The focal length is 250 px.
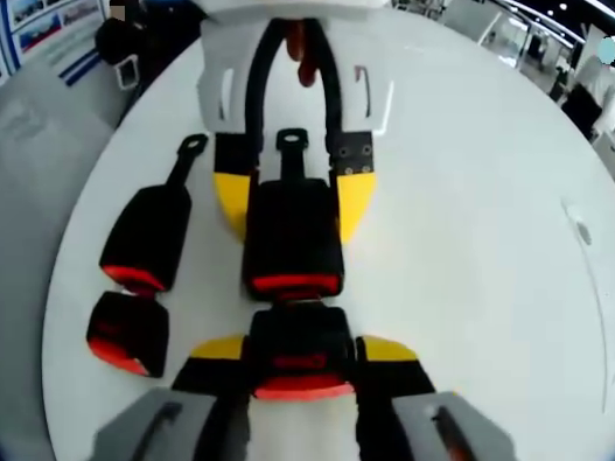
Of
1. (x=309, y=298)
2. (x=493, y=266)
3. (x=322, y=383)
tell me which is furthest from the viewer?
(x=493, y=266)

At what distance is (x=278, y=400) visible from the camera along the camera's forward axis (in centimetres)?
10.9

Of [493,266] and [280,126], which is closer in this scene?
[493,266]

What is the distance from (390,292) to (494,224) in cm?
12.0

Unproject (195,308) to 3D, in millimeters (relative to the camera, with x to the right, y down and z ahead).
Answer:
(-68, 48, 134)

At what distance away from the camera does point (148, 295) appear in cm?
12.3

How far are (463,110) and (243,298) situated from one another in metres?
0.35

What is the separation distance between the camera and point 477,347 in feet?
0.39

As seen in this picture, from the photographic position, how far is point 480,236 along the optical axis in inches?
6.34

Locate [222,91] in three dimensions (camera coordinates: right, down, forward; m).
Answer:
(-0.043, -0.072, 0.107)

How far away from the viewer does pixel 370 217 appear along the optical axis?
0.552 feet

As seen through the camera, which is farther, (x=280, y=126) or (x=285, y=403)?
(x=280, y=126)

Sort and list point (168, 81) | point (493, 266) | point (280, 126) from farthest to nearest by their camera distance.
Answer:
1. point (168, 81)
2. point (280, 126)
3. point (493, 266)

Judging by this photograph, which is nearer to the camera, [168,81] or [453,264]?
[453,264]

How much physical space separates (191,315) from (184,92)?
30.7 centimetres

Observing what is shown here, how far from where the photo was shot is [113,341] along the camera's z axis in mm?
91

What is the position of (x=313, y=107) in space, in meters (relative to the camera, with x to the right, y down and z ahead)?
(0.007, -0.131, 0.240)

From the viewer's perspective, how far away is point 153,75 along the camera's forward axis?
1.08m

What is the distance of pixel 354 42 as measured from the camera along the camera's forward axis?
90mm

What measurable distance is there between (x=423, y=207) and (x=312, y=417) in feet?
0.53

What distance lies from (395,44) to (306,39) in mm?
482

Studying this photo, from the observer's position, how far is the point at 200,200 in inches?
6.93

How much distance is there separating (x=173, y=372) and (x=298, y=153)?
7.03 inches
